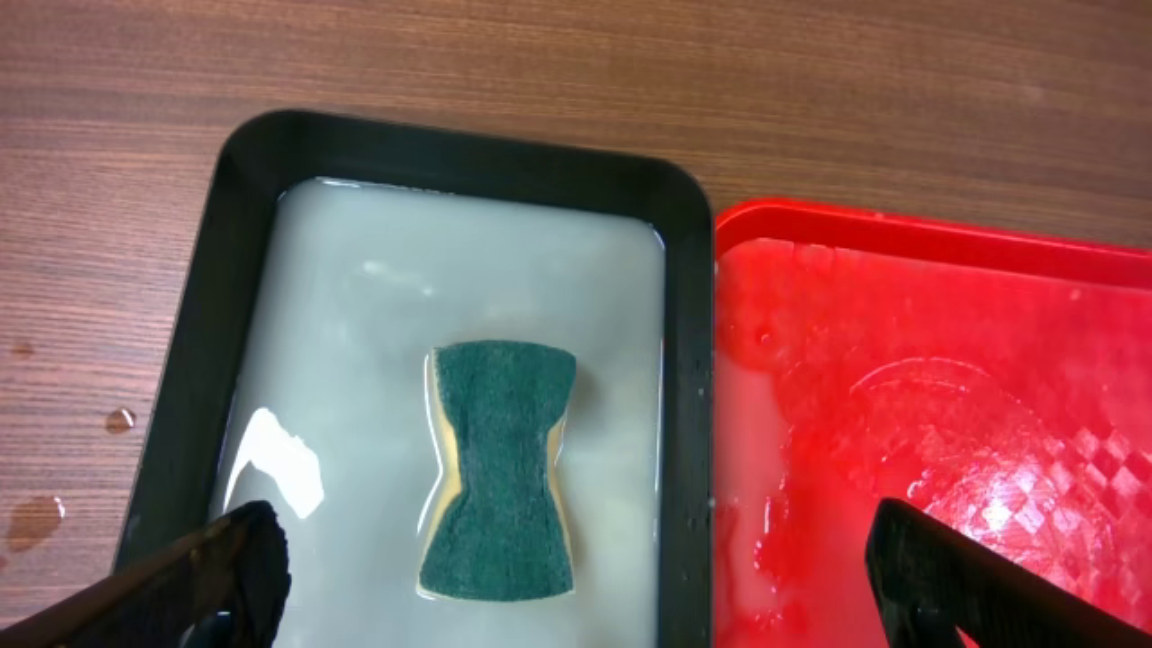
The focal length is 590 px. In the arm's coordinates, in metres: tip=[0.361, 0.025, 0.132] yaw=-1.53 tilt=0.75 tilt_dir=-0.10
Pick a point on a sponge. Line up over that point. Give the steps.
Sponge: at (497, 555)
Going straight down, the gripper lands at: (531, 514)
Offset right in the image: about -0.011 m
Offset up in the image: about -0.014 m
Image right, in the arm's axes = (cos(yaw), sin(yaw)) = (cos(-1.53), sin(-1.53)) = (0.041, -0.999)
Image up, in the arm's axes = (-sin(yaw), cos(yaw)) = (0.999, 0.041)
Move = offset right * image right + offset up * image up = -0.011 * (0.041, -0.999) + (-0.014) * (0.999, 0.041) = (-0.014, 0.010) m
Target = tip + move = (0.361, 0.025) + (-0.014, 0.010) = (0.347, 0.035) m
Length of the move = sqrt((-0.014)^2 + 0.010^2) = 0.017 m
Lined up to begin with (within 0.02 m)? 0.017 < 0.02, so yes
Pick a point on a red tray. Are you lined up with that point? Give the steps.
Red tray: at (933, 350)
Going straight down, the gripper lands at: (531, 514)
Offset right in the image: about 0.190 m
Offset up in the image: about 0.073 m
Image right, in the arm's axes = (cos(yaw), sin(yaw)) = (cos(-1.53), sin(-1.53)) = (0.041, -0.999)
Image up, in the arm's axes = (-sin(yaw), cos(yaw)) = (0.999, 0.041)
Move = offset right * image right + offset up * image up = 0.190 * (0.041, -0.999) + 0.073 * (0.999, 0.041) = (0.081, -0.187) m
Target = tip + move = (0.361, 0.025) + (0.081, -0.187) = (0.442, -0.162) m
Length of the move = sqrt(0.081^2 + (-0.187)^2) = 0.204 m
Lined up (within 0.02 m)? 0.204 >= 0.02, so no
